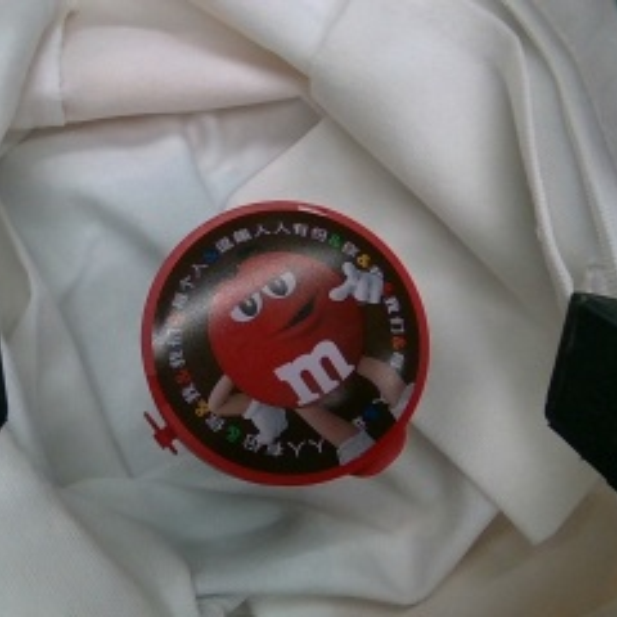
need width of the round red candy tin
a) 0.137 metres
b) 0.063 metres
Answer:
b
